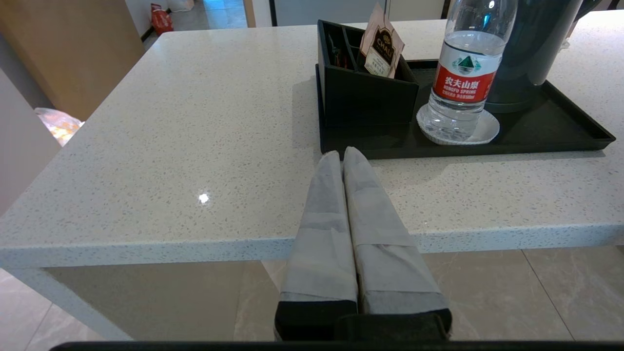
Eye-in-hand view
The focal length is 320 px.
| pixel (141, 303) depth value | 20.9 in. |
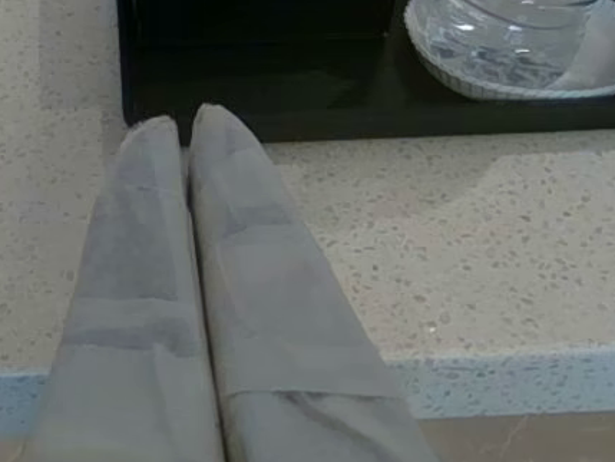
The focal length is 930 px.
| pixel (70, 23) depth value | 17.2 in. |
